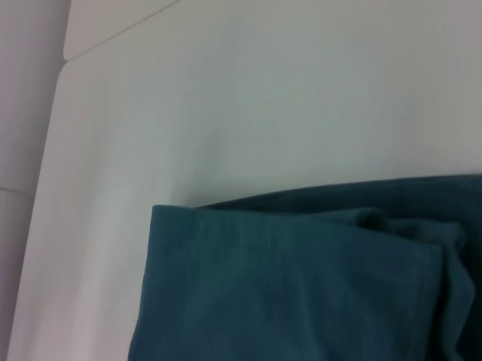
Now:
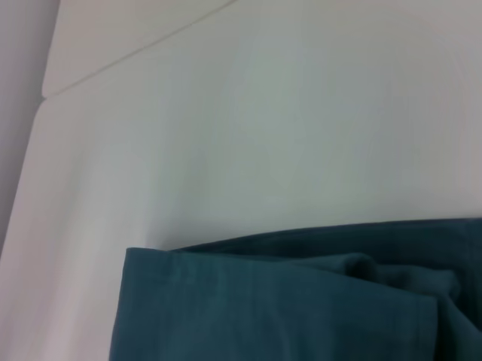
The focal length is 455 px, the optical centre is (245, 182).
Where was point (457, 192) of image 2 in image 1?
[462, 150]
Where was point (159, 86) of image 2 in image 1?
[177, 48]
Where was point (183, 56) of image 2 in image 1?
[201, 17]
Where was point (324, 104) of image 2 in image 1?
[338, 65]
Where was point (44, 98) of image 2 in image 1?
[65, 61]
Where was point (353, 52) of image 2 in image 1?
[368, 12]
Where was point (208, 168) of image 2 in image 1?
[226, 128]
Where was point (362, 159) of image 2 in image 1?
[374, 118]
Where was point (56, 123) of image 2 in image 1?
[79, 86]
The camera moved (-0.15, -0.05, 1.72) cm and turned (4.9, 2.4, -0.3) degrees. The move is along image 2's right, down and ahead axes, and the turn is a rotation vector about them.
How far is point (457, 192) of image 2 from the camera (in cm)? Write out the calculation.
In image 1: (462, 150)
Lens distortion: small
Corrected for the turn = (462, 150) rotated by (-4.9, -2.4, 0.3) degrees = (439, 190)
Parallax in x = 439 - 457 = -18 px
Pixels from centre = 439 - 245 = 194 px
Depth = (focal length * move right - pixels from centre * move ahead) / parallax = (455 * (-0.15) - 194 * 1.72) / (-18) = (-68.25 - 333.68) / (-18) = -401.93 / (-18) = 22.3 cm
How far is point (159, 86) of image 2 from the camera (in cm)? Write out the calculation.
In image 1: (177, 48)
Lens distortion: small
Corrected for the turn = (177, 48) rotated by (-4.9, -2.4, 0.3) degrees = (160, 88)
Parallax in y = 88 - 86 = 2 px, too small to triangulate
Estimated depth ≈ 45.0 cm
